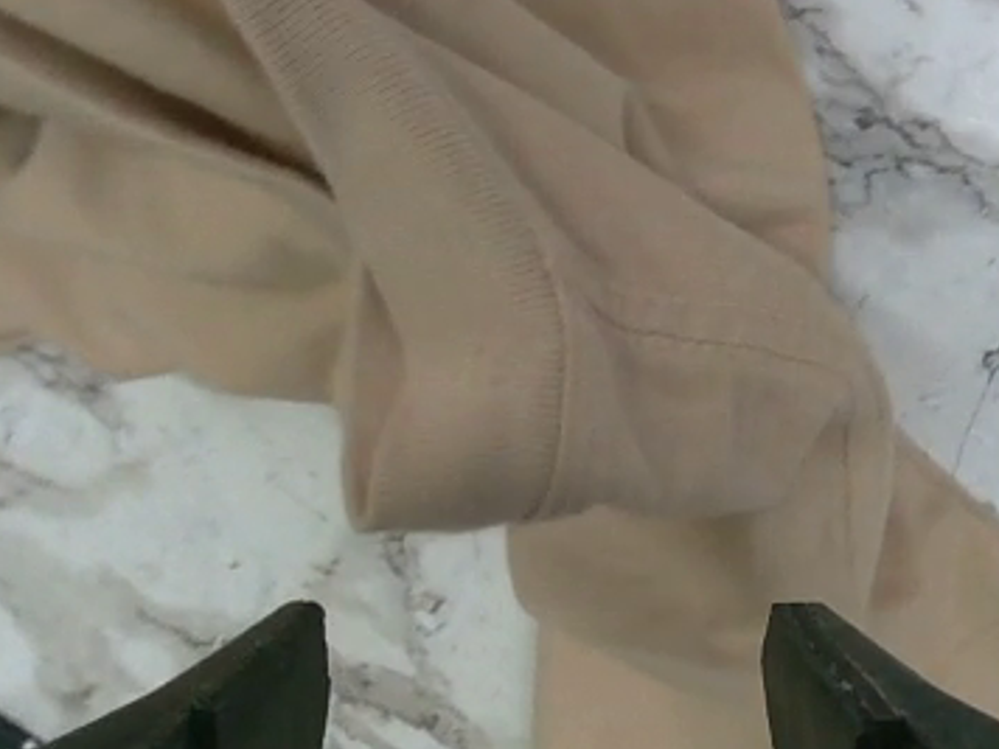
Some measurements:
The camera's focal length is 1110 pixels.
**How far must the jaws travel forward to reach the level of the beige fabric at (122, 93), in centimetres?**
The forward offset of the beige fabric at (122, 93) from the gripper's fingertips along the gripper's pointing direction is 7.6cm.

**How much do the fingers need to go left or right to get in line with the beige fabric at (122, 93), in centimetres?**
Measured left/right from the fingertips, the beige fabric at (122, 93) sits 6.6cm to the left.

